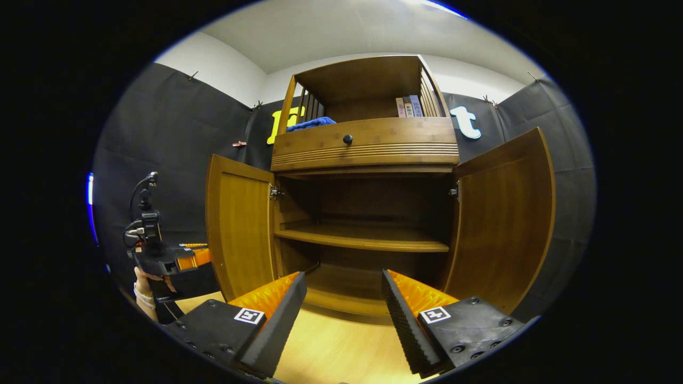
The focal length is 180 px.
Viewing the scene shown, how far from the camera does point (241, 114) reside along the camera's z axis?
1.04m

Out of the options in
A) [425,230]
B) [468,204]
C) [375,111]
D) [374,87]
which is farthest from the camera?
[375,111]

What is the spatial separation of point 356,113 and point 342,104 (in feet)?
0.41

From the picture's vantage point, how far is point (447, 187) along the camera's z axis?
402mm

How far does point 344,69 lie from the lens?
58.6 cm

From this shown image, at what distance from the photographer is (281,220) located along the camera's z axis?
556mm

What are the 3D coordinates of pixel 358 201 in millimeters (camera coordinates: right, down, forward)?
(74, 27, 780)

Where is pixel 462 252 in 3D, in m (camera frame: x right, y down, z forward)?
(0.252, 0.134, 0.278)

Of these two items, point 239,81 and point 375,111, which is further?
point 239,81

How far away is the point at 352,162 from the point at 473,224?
32.2 cm

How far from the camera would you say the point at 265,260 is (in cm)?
45.4

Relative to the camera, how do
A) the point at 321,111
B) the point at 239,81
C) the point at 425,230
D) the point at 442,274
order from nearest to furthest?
1. the point at 442,274
2. the point at 425,230
3. the point at 321,111
4. the point at 239,81

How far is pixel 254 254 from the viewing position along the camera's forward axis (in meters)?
0.41

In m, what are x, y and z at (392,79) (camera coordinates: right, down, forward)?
(0.241, -0.644, 0.623)

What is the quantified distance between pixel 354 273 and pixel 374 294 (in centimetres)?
20.9

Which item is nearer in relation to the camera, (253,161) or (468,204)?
(468,204)

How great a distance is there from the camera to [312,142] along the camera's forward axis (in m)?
0.48

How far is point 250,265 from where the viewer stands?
1.261 feet

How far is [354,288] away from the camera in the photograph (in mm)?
595

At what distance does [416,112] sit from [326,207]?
64.6 centimetres

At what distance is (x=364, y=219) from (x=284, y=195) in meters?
0.37

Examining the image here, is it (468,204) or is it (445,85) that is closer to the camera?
(468,204)

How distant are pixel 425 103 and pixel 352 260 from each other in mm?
899
